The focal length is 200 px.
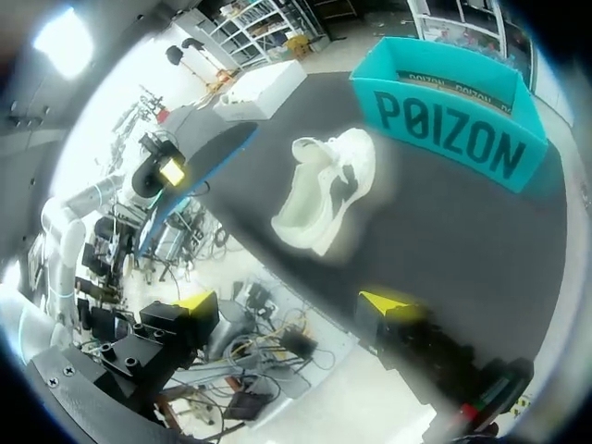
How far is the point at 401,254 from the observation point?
0.29 meters

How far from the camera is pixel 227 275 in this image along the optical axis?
1.54 metres

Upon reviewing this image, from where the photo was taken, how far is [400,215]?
31.8cm

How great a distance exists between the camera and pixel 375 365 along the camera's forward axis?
77.8cm

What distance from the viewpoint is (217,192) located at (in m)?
0.64

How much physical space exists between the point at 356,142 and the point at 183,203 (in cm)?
233.6

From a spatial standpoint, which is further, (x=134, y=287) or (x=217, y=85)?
(x=217, y=85)

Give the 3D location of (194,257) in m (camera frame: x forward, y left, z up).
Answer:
(1.862, 0.992, -0.351)

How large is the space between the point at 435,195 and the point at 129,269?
124.22 inches

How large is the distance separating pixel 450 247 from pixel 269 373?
3.140 feet

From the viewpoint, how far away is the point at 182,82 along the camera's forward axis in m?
3.25

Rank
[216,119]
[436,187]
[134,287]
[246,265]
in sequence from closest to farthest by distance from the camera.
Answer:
[436,187] < [216,119] < [246,265] < [134,287]

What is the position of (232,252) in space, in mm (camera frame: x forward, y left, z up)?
(1593, 479, -243)

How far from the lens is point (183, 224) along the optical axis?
2.00 m

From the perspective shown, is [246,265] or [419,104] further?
[246,265]

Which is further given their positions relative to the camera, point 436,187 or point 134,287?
point 134,287

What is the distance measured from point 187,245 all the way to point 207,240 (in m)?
0.35

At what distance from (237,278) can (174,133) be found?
147.9cm

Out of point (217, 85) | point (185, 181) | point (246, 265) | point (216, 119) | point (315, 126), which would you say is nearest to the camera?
point (185, 181)

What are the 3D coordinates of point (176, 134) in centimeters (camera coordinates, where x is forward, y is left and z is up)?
(143.0, 103.2, 81.7)

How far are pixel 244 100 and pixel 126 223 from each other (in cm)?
206.7

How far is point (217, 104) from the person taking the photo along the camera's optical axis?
2.510ft

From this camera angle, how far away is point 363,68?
11.86 inches
